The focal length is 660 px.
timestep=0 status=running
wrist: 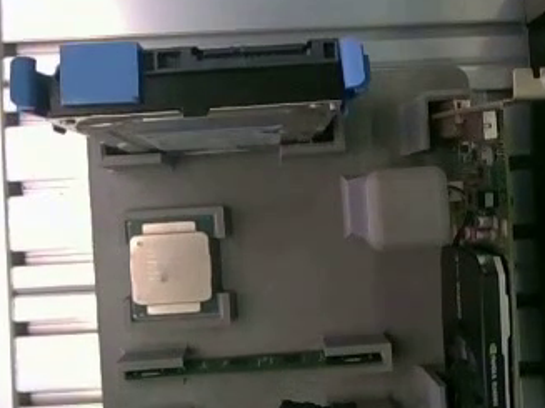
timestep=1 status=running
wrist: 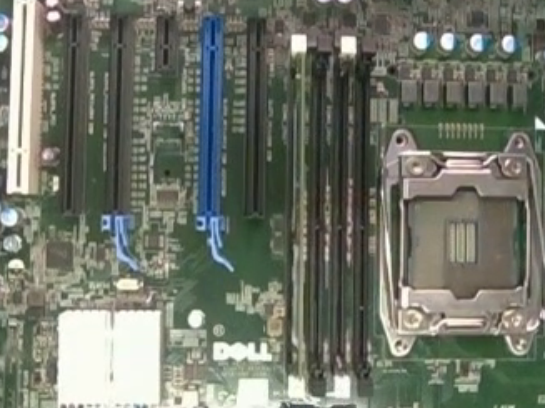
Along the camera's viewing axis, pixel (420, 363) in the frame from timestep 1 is 0.304 metres out.
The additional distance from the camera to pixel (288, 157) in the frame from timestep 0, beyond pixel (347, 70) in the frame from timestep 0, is 0.156 metres.
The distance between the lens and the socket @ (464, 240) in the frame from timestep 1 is 0.302 metres.
